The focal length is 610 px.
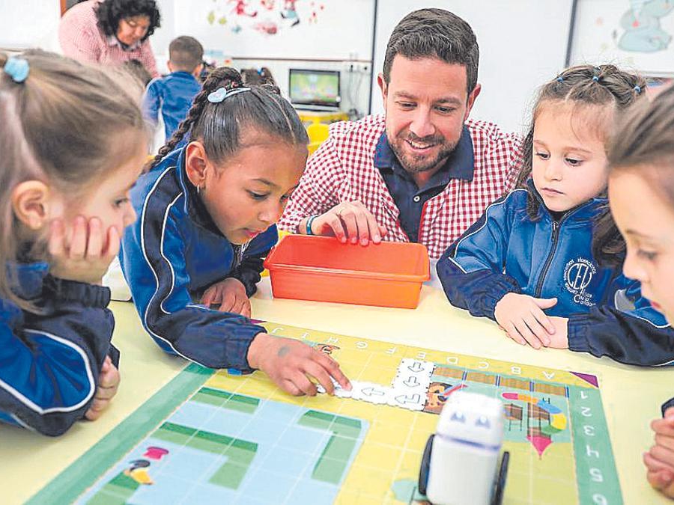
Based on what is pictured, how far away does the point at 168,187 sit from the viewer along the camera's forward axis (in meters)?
0.97

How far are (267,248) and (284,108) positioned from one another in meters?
0.35

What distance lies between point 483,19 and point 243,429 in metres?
3.70

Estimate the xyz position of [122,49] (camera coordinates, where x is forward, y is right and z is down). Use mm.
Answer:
(3336, -1188, -1128)

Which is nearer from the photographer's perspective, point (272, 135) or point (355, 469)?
point (355, 469)

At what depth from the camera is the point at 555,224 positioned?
1112 mm

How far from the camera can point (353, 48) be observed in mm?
4961

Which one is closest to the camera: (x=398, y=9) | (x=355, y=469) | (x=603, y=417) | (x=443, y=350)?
(x=355, y=469)

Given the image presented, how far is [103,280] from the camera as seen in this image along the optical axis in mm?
1119

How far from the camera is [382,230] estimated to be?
1.28 meters

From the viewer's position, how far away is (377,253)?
1.26m

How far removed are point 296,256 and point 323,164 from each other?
1.48 ft

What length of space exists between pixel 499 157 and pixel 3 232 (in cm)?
128

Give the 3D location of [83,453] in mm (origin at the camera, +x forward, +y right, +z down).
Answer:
(657, -277, 219)

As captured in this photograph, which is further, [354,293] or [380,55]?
[380,55]

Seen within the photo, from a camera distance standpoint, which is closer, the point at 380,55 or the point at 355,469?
the point at 355,469

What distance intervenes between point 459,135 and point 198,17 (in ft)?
15.1

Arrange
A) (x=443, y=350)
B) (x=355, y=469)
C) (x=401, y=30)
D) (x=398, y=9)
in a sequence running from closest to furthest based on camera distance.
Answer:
(x=355, y=469)
(x=443, y=350)
(x=401, y=30)
(x=398, y=9)

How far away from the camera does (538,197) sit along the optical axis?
1.14m

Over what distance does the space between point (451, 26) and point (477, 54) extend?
111mm

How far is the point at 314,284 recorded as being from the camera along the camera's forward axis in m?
1.11

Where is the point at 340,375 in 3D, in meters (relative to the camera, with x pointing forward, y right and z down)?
(0.81, 0.00, 0.16)

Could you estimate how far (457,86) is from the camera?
53.6 inches
